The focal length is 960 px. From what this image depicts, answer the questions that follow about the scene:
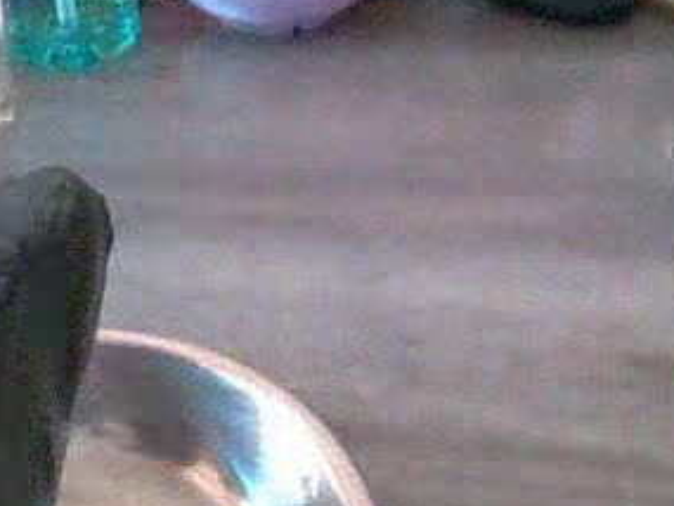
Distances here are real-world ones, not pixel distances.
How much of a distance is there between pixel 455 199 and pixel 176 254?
9.9 cm

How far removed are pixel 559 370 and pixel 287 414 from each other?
8.4cm

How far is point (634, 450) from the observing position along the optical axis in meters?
0.22

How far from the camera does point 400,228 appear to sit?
0.32 metres

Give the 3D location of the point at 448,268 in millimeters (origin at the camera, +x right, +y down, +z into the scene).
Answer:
(34, 4, 298)

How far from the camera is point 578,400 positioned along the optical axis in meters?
0.24

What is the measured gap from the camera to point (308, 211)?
1.093ft

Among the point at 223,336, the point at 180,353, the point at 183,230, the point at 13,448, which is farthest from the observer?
the point at 183,230

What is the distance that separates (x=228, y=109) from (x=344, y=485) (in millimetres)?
265

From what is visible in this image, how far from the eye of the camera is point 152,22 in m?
0.53

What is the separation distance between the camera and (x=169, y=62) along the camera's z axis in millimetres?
474

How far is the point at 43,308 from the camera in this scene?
80 mm

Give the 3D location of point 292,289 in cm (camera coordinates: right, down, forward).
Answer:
(-1.4, 1.1, 28.9)

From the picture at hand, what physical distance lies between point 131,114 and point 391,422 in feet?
0.77

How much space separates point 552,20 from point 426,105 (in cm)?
14.3

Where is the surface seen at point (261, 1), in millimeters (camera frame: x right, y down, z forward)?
(-39, -131, 489)

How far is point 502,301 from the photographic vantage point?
28.1cm

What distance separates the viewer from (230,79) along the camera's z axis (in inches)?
17.83

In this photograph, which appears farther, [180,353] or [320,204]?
[320,204]

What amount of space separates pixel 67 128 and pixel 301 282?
0.543 feet

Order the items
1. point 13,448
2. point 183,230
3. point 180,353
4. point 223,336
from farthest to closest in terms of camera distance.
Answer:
point 183,230 > point 223,336 > point 180,353 > point 13,448

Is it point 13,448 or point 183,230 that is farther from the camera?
point 183,230

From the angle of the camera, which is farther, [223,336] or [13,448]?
[223,336]
